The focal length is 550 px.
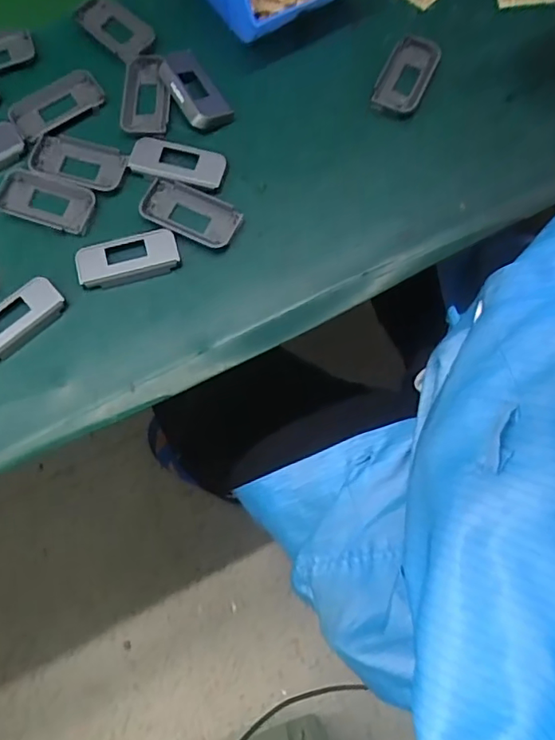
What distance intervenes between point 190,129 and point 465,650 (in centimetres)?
40.6

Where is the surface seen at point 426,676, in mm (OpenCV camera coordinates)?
(64, 131, 237)

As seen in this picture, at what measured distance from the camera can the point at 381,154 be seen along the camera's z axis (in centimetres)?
43.8

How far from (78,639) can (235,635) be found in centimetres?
28.4

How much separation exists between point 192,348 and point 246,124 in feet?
0.628

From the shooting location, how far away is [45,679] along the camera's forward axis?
38.80 inches

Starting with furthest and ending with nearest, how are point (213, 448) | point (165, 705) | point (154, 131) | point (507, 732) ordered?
1. point (165, 705)
2. point (213, 448)
3. point (154, 131)
4. point (507, 732)

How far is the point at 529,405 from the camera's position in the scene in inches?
9.66

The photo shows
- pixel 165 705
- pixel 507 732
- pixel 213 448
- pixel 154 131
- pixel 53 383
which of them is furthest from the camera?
pixel 165 705

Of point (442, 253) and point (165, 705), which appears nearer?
point (442, 253)

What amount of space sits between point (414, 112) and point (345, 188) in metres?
0.087

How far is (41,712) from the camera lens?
3.186 feet

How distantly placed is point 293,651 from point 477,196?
0.830 metres

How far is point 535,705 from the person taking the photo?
0.695 ft

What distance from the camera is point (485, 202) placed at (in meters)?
0.429

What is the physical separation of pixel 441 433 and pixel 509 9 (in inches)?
15.96

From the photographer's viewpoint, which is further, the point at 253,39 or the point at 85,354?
the point at 253,39

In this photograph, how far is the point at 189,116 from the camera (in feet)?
1.448

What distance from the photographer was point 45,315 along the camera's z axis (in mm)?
401

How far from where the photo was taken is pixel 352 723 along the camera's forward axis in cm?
96.9

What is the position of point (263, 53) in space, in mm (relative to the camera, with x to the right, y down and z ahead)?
(-12, -266, 465)

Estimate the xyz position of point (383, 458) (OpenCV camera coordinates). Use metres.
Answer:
(0.085, 0.071, 0.446)

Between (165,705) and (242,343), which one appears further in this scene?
(165,705)
